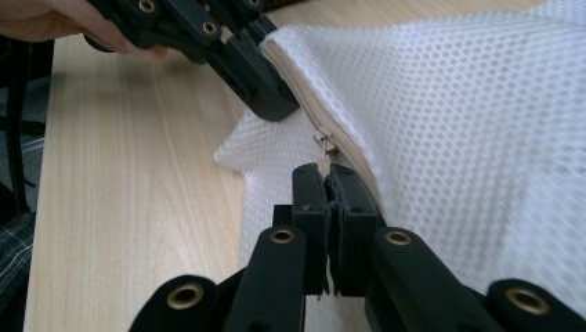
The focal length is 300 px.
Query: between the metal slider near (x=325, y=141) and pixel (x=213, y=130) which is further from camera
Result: Pixel (x=213, y=130) is farther.
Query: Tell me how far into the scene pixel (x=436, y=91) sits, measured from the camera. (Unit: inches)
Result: It's 5.3 inches away.
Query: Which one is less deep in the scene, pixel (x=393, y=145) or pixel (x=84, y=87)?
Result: The closer one is pixel (x=393, y=145).
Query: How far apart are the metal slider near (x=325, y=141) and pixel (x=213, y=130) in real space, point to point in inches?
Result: Just about 4.5 inches.
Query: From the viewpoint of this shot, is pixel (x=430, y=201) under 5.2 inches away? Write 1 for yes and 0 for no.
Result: 1
